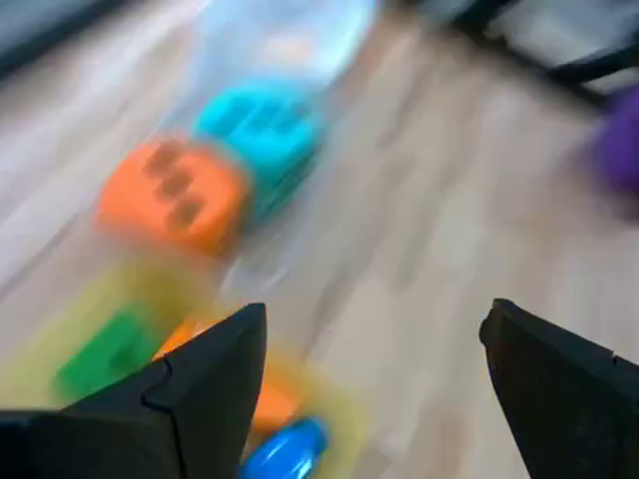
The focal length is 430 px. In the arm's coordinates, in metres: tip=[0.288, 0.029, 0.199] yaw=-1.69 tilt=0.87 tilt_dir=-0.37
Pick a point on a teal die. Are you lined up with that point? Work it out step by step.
Teal die: at (260, 120)
Where the gripper would land, going straight down: (263, 415)
Error right in the picture: about -0.027 m
Error up in the picture: about 0.190 m
Picture right, in the arm's axes = (cos(yaw), sin(yaw)) = (cos(-1.69), sin(-1.69)) = (-0.119, -0.993)
Picture up, in the arm's axes = (-sin(yaw), cos(yaw)) = (0.993, -0.119)
Move = error right * picture right + error up * picture up = -0.027 * (-0.119, -0.993) + 0.190 * (0.993, -0.119) = (0.192, 0.004) m
New position = tip + move = (0.288, 0.029) + (0.192, 0.004) = (0.480, 0.033) m
Distance to move = sqrt(0.192^2 + 0.004^2) = 0.192 m
Lined up (within 0.02 m)? 0.192 >= 0.02, so no
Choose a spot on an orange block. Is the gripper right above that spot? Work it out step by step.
Orange block: at (175, 192)
Where the gripper would land, going straight down: (263, 415)
Error right in the picture: about -0.074 m
Error up in the picture: about 0.118 m
Picture right, in the arm's axes = (cos(yaw), sin(yaw)) = (cos(-1.69), sin(-1.69)) = (-0.119, -0.993)
Picture up, in the arm's axes = (-sin(yaw), cos(yaw)) = (0.993, -0.119)
Move = error right * picture right + error up * picture up = -0.074 * (-0.119, -0.993) + 0.118 * (0.993, -0.119) = (0.126, 0.059) m
New position = tip + move = (0.288, 0.029) + (0.126, 0.059) = (0.414, 0.088) m
Distance to move = sqrt(0.126^2 + 0.059^2) = 0.139 m
Lined up (within 0.02 m)? 0.139 >= 0.02, so no
